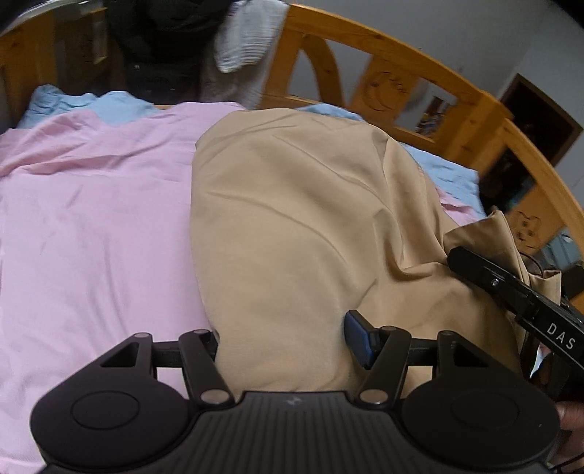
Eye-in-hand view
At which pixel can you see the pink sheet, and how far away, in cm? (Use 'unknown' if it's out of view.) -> (91, 237), 20 centimeters
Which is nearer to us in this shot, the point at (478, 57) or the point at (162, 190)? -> The nearer to the camera, of the point at (478, 57) and the point at (162, 190), is the point at (162, 190).
